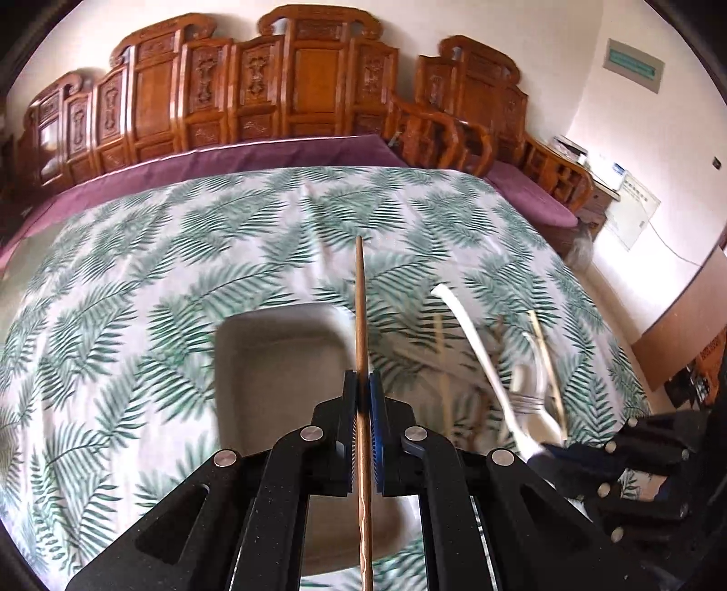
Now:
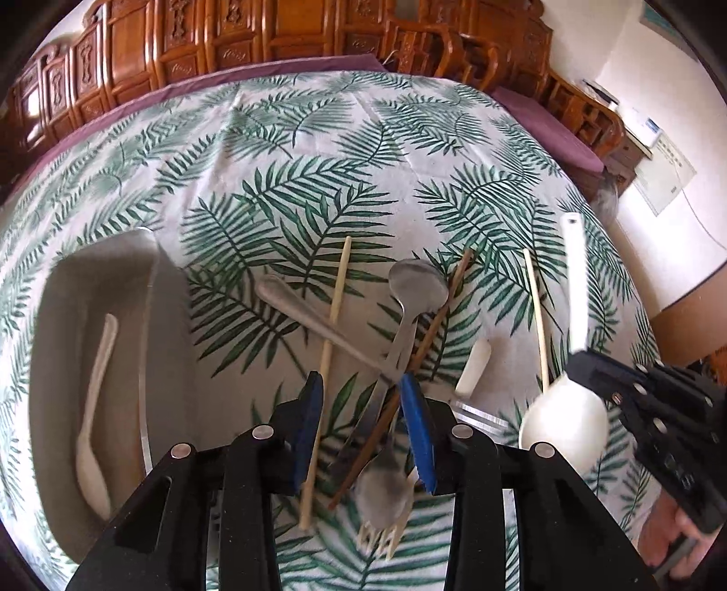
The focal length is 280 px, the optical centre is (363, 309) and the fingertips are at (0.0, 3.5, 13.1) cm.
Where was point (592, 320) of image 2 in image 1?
[576, 348]
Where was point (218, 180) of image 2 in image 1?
[329, 266]
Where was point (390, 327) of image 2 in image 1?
[471, 364]
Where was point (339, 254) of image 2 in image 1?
[434, 323]
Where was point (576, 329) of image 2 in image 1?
[567, 350]
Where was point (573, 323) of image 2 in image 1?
[565, 347]
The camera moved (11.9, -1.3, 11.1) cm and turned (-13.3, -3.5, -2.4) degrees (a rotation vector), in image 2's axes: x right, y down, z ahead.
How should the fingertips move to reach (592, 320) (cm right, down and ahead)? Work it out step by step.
In image 1: (576, 348)
Lens distortion: too large to triangulate
Depth by eye ≈ 20.4 cm
Right of the camera ≈ 22.2 cm
Down from the camera ≈ 1.0 cm
From the fingertips = (right, down, depth) - fingertips = (22.2, 1.0, 20.4) - (0.0, 3.5, 13.1) = (22.2, -2.5, 7.3) cm
Would the fingertips close on that exact spot? no
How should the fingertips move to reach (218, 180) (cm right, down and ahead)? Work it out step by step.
In image 1: (329, 266)
Lens distortion: too large to triangulate
Depth by eye ≈ 21.7 cm
Right of the camera ≈ -13.6 cm
Down from the camera ≈ -12.1 cm
From the fingertips = (right, down, depth) - fingertips = (-13.6, -12.1, 21.7) - (0.0, 3.5, 13.1) = (-13.6, -15.6, 8.6) cm
Would the fingertips close on that exact spot? no
